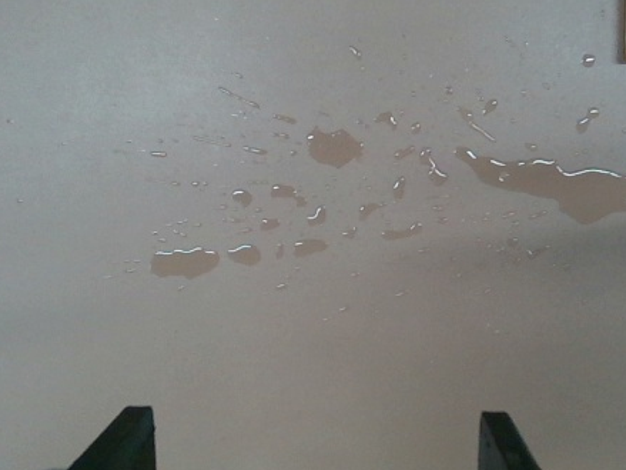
<question>quick check: pixel column 234, row 462 or pixel column 445, row 27 closer to cam?</question>
<answer>Pixel column 445, row 27</answer>
<question>Depth reading at pixel column 158, row 19 (mm)?</question>
<answer>~544 mm</answer>
<question>Give the 3D distance separating pixel column 602, row 336 and pixel column 158, row 19. In mm, please.</question>
<answer>~570 mm</answer>
<question>what is distance of pixel column 328, row 29 to the camera
In mm, please.</question>
<answer>~537 mm</answer>
<question>Tell me the distance from the viewpoint to pixel column 602, row 336. In mm, please.</question>
<answer>~588 mm</answer>
<question>Check: pixel column 114, row 222 nearer than 300 mm to camera?</question>
<answer>No</answer>
<question>Along the viewing direction, how far away is pixel column 157, row 212 (mm)?</question>
<answer>~586 mm</answer>
